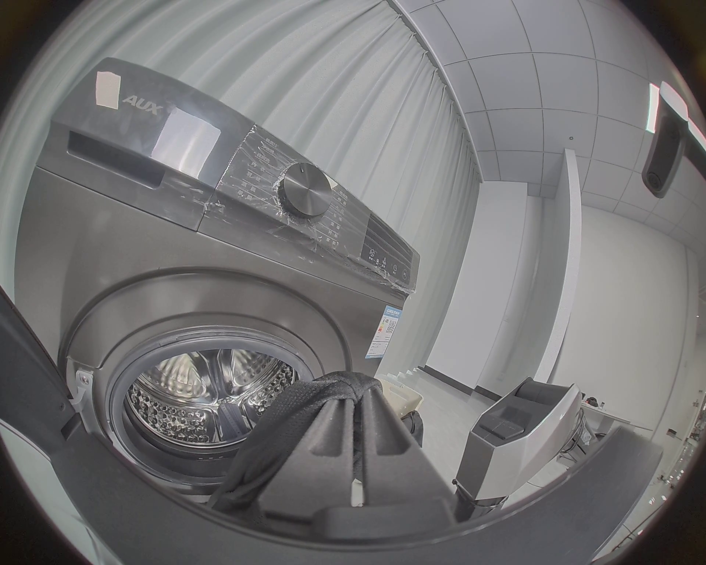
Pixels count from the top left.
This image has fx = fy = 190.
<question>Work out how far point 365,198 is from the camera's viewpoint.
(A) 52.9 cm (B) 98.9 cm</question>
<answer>(B)</answer>
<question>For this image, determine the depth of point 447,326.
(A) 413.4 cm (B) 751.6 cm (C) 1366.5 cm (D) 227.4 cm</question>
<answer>(D)</answer>
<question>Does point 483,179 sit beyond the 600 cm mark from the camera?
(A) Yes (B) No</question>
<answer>(B)</answer>
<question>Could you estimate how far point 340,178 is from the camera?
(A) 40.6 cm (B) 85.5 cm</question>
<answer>(B)</answer>
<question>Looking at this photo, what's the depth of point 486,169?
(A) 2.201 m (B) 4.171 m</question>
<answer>(A)</answer>
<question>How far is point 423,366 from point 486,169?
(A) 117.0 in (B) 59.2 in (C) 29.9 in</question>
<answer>(A)</answer>
